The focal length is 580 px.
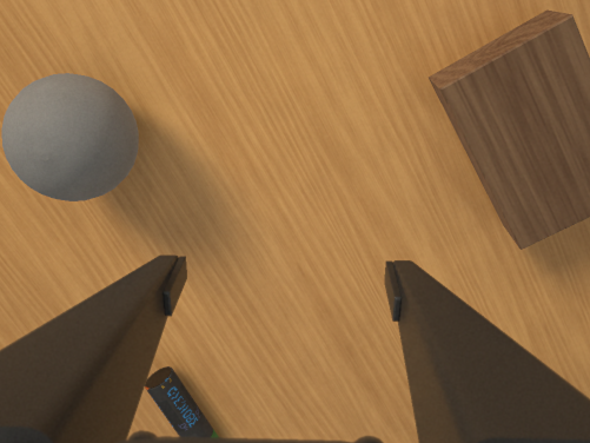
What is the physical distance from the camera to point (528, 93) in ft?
0.795

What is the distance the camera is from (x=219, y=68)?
27.3 cm

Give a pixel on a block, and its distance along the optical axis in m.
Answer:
[537,127], 0.248 m

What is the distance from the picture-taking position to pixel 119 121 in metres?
0.248

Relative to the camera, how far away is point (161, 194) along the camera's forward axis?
0.301 m

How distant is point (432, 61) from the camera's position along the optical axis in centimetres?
26.8

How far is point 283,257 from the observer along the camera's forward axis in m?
0.313

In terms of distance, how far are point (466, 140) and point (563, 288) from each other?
0.118 metres

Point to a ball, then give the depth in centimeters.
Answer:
(70, 137), 23.4 centimeters

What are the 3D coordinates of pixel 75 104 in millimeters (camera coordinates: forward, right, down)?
(236, -89, -48)

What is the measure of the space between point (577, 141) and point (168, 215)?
201 mm

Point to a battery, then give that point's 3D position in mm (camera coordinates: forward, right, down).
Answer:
(178, 404), at (335, -67, 105)

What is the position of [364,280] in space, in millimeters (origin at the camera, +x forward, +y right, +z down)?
(316, 38, 33)

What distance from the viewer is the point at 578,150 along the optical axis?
0.824ft

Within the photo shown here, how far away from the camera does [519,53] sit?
23.6cm
